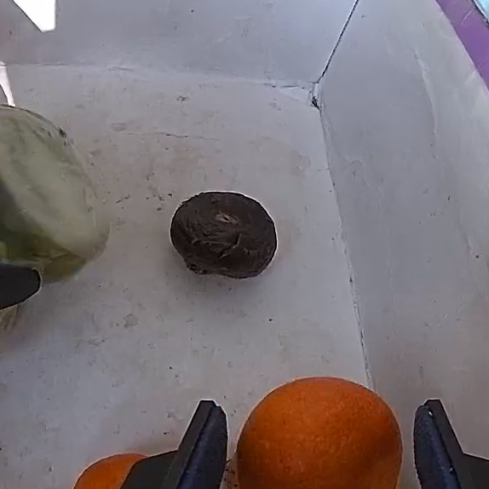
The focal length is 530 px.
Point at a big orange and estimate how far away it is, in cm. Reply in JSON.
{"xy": [320, 450], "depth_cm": 9.7}
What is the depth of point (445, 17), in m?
0.167
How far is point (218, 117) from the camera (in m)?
0.241
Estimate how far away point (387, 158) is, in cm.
20.7
